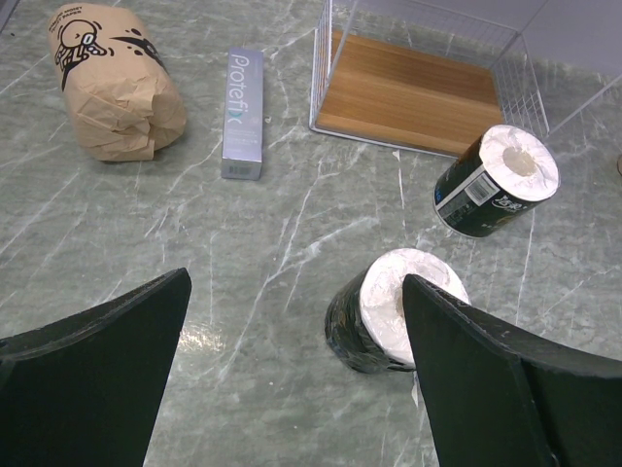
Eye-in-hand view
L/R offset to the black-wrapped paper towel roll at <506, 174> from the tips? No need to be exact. 212 mm to the right
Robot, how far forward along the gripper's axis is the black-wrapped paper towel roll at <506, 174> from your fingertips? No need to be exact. 227 mm
